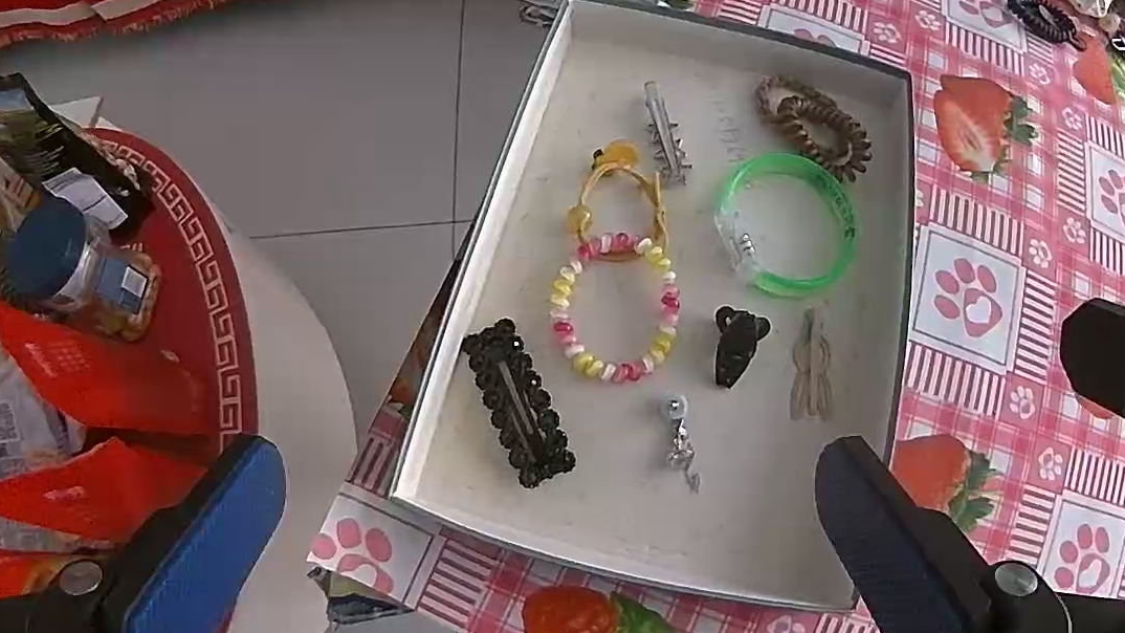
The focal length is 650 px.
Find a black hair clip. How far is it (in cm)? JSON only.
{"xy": [504, 373], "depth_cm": 30.2}
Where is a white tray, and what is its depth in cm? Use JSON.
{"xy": [626, 516], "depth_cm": 27.7}
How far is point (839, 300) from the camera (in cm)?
30.7
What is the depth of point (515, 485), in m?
0.286
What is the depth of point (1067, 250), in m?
0.309
